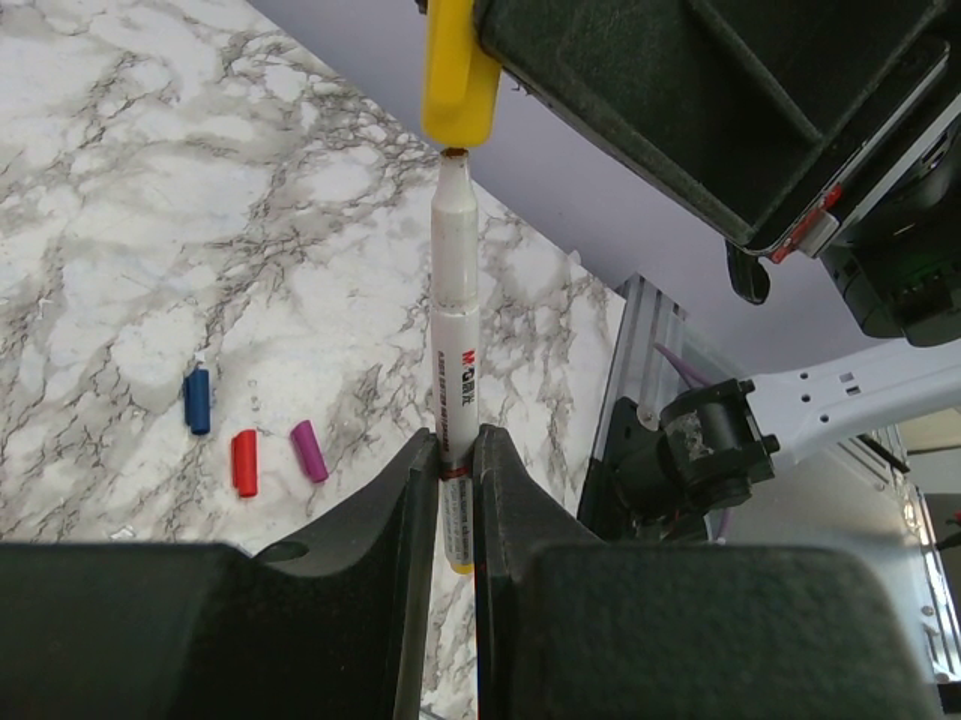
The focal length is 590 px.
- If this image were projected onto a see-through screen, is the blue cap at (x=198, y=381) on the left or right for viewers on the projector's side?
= left
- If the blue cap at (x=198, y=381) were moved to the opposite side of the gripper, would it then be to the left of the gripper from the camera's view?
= no
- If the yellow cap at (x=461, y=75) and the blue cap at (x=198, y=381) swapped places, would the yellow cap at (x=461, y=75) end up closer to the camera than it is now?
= no
